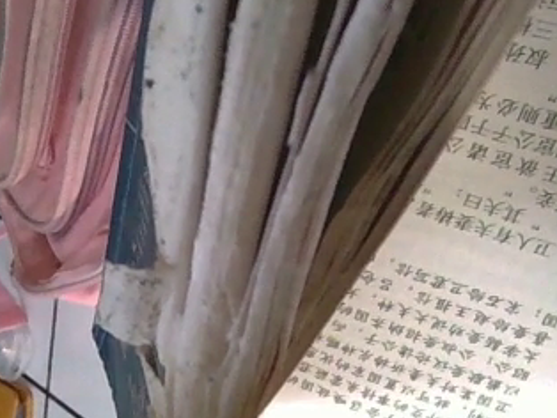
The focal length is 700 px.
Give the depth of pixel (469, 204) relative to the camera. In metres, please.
About 0.233 m
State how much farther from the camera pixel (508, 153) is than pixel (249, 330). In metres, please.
About 0.158 m
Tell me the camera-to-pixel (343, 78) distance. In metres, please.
About 0.064 m
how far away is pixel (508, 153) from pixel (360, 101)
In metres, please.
About 0.172 m
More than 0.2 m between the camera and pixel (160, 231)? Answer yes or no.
No
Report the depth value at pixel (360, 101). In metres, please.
About 0.066 m
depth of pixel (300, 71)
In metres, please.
About 0.065 m
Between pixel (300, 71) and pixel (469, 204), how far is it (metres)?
About 0.178 m
